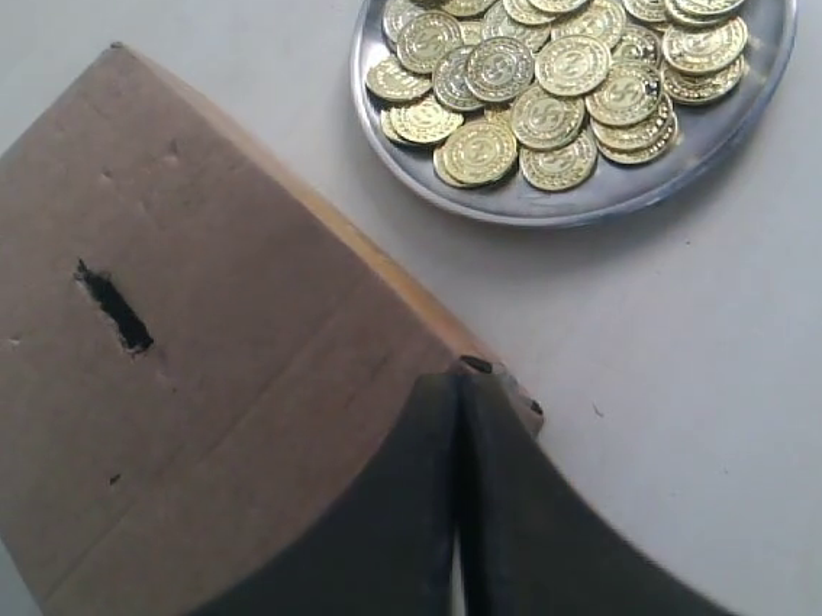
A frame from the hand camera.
Input: What's the minimum gripper opening that fits around the coin at (x=571, y=65)? Roughly is fine.
Output: approx. 3 cm
